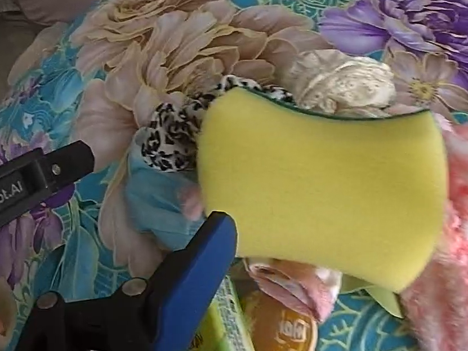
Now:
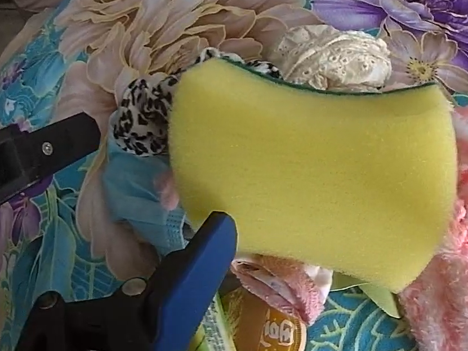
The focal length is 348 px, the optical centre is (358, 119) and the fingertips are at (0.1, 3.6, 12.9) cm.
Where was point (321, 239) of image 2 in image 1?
[332, 245]
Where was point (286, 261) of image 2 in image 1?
[300, 265]
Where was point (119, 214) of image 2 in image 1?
[143, 225]
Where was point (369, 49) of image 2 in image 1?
[373, 74]
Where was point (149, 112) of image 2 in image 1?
[176, 133]
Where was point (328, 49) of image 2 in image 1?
[336, 74]
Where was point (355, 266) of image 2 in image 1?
[357, 269]
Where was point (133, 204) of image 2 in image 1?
[157, 215]
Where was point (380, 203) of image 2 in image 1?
[382, 214]
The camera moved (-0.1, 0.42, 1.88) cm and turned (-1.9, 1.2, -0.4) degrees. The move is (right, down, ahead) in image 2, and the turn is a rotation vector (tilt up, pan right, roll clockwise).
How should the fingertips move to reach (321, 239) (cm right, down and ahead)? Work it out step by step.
Same point in image 1: (332, 245)
Lens distortion: small
Corrected for the turn = (332, 245) rotated by (1.9, -1.2, 0.4) degrees = (324, 232)
Parallax in y = 232 − 239 = -7 px, too small to triangulate
Depth ≈ 11.1 cm
Right of the camera ≈ -1.2 cm
Down from the camera ≈ 4.0 cm
From the fingertips = (right, down, depth) − fingertips = (-1.2, 4.0, 11.1) − (0.1, 3.6, 12.9) = (-1.3, 0.4, -1.8) cm
Would the fingertips close on that exact spot? yes
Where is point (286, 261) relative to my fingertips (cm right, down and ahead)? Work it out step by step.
Same point in image 1: (300, 265)
Lens distortion: too large to triangulate
Depth ≈ 13.3 cm
Right of the camera ≈ -3.0 cm
Down from the camera ≈ 5.9 cm
From the fingertips = (right, down, depth) − fingertips = (-3.0, 5.9, 13.3) − (0.1, 3.6, 12.9) = (-3.1, 2.3, 0.4) cm
Would the fingertips close on that exact spot? no
